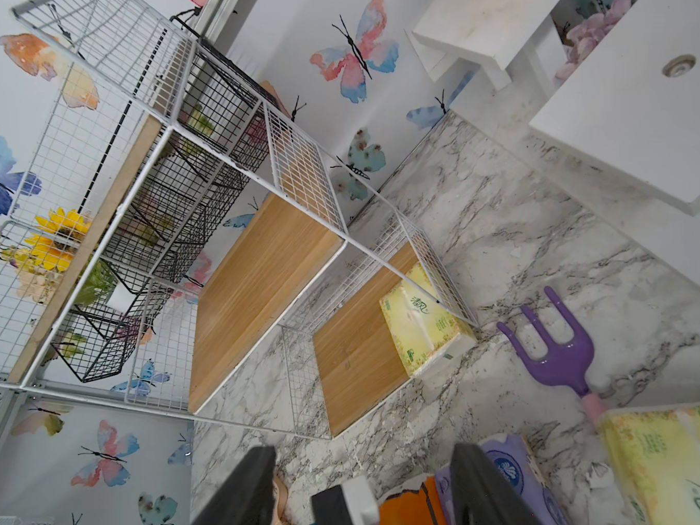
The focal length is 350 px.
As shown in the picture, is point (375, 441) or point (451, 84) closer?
point (375, 441)

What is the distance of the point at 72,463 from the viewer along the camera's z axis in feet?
2.543

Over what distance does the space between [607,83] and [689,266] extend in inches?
7.08

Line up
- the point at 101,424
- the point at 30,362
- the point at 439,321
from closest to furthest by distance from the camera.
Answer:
the point at 30,362 < the point at 439,321 < the point at 101,424

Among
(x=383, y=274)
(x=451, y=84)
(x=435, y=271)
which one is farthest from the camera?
(x=451, y=84)

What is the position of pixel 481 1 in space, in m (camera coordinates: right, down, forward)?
(0.123, -0.226, 0.327)

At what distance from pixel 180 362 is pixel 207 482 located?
0.283 meters

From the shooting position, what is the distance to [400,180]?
693 mm

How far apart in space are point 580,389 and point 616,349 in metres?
0.052

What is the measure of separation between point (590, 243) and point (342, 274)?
1.414 ft

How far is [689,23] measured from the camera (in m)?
0.255

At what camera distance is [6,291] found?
2.180 feet

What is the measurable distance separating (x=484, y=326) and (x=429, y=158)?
1.081ft

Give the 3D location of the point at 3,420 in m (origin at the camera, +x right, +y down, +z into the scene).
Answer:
(-0.719, 0.307, 0.719)

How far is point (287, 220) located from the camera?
0.403m

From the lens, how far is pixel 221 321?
0.443 meters

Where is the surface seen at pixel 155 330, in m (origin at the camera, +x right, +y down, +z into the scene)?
(-0.465, 0.153, 0.831)

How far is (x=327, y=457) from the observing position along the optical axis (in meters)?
0.561

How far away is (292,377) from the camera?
70.1cm

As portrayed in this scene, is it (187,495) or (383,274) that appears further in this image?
(187,495)

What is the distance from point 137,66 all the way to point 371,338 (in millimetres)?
515

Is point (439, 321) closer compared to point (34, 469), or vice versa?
point (439, 321)

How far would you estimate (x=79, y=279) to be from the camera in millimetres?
275
